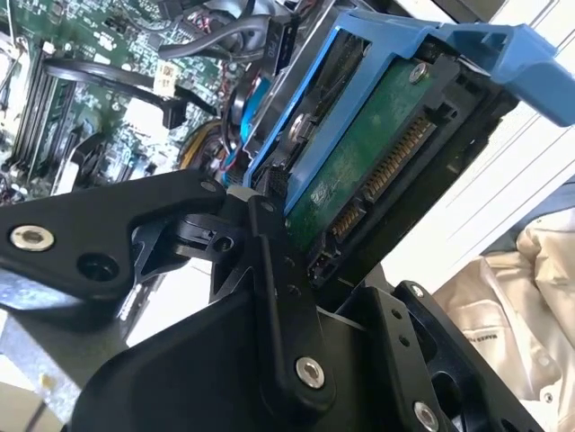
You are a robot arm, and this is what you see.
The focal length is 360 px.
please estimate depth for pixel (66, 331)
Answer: 6 cm.
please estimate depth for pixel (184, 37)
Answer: 33 cm.
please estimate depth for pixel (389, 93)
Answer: 11 cm.
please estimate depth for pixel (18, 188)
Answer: 40 cm.
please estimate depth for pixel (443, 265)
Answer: 50 cm.
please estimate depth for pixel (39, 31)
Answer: 32 cm.
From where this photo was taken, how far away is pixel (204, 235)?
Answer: 10 cm.
